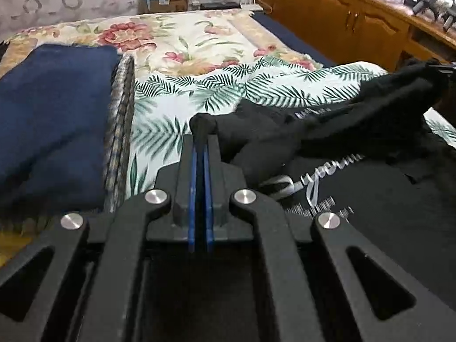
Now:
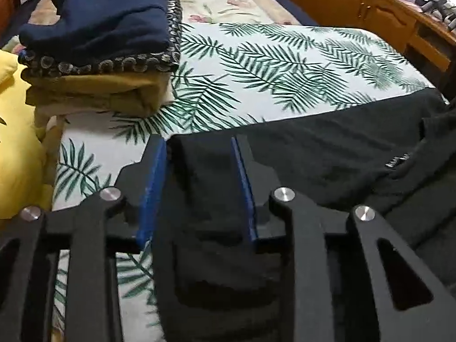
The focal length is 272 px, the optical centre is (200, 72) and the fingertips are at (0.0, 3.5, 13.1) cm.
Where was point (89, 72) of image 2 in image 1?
[15, 234]
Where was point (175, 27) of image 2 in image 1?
[119, 144]
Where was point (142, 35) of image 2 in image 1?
[63, 194]
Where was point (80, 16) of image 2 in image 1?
out of view
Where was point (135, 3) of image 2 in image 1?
[57, 130]
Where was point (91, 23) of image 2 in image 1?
[5, 166]
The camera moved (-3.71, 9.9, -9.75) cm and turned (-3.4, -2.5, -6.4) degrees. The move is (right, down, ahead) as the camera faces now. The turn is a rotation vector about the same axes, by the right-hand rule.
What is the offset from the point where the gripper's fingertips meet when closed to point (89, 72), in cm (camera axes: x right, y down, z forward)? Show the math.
Match in image 1: (15, 234)
Lens distortion: too large to triangulate
Estimated depth ≈ 25.3 cm
Right of the camera ≈ -11.0 cm
Down from the camera ≈ 0.0 cm
From the fingertips = (right, down, depth) - fingertips = (-11.0, 0.0, 25.3) - (0.0, 3.5, 13.1) = (-11.0, -3.5, 12.2) cm
Would closing now pinch that exact spot? no
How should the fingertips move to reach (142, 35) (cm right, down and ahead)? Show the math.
Match in image 1: (63, 194)
Lens distortion: too large to triangulate
Estimated depth ≈ 26.2 cm
Right of the camera ≈ -5.7 cm
Down from the camera ≈ -3.7 cm
From the fingertips = (right, down, depth) - fingertips = (-5.7, -3.7, 26.2) - (0.0, 3.5, 13.1) = (-5.7, -7.2, 13.1) cm
Would closing now pinch that exact spot? no
